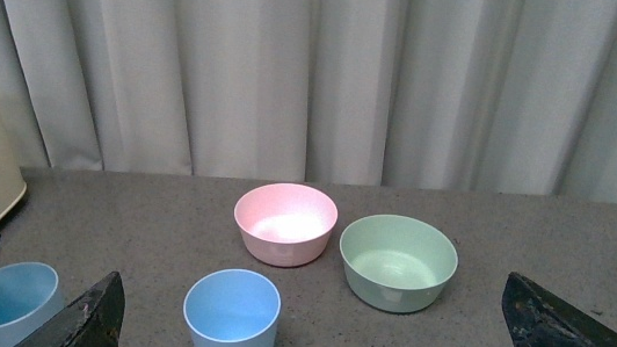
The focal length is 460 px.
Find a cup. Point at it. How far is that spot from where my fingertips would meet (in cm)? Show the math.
Where the fingertips would meet: pixel (302, 284), depth ≈ 10.0 cm
Cup: pixel (233, 305), depth ≈ 41.0 cm
Forward = object depth - fingertip depth = 41.0 - 10.0 = 31.0 cm
Right of the fingertips ≈ -3.7 cm
Down from the fingertips ≈ 8.8 cm
Distance = √(forward² + right² + down²) = √(31.0² + (-3.7)² + 8.8²) = 32.4 cm
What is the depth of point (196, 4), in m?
0.58
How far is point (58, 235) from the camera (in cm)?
58.4
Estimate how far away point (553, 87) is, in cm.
60.1
